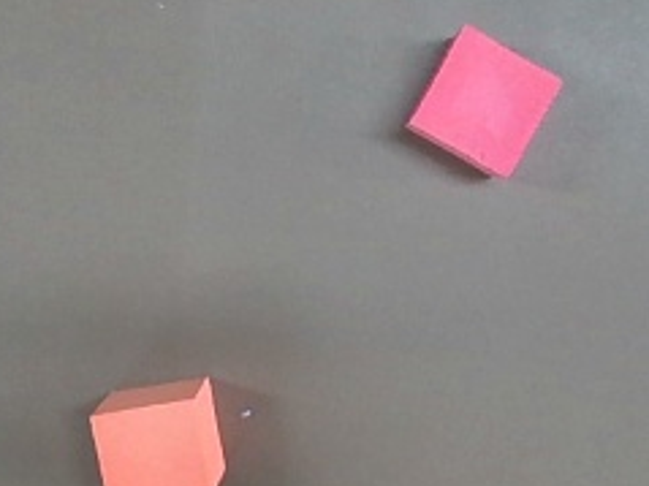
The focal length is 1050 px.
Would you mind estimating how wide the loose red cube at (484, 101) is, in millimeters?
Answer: 64 mm
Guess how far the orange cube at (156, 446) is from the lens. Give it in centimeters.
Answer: 59.5 cm
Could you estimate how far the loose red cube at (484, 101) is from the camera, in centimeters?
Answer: 56.2 cm
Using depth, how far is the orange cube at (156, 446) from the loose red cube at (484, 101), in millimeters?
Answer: 263 mm
